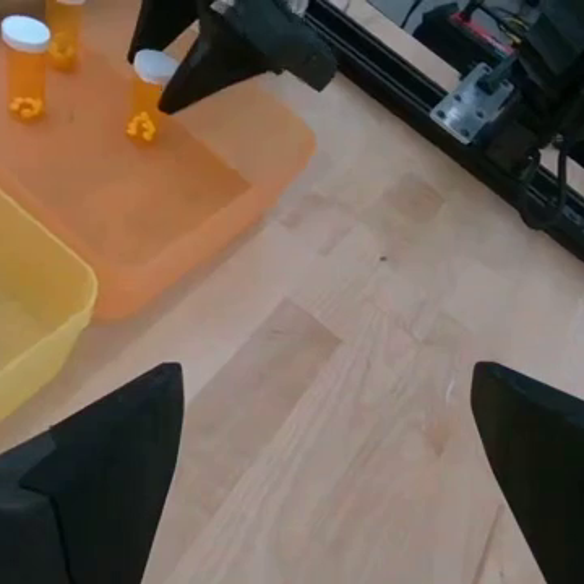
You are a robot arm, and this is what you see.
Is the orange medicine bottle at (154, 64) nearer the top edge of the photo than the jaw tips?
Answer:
yes
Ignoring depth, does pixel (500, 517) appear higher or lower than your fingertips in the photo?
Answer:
lower
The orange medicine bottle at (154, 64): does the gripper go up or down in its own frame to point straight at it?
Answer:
up
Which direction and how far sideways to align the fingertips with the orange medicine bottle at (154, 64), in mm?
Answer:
left by 94 millimeters
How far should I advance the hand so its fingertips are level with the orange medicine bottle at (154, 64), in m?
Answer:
0.271 meters
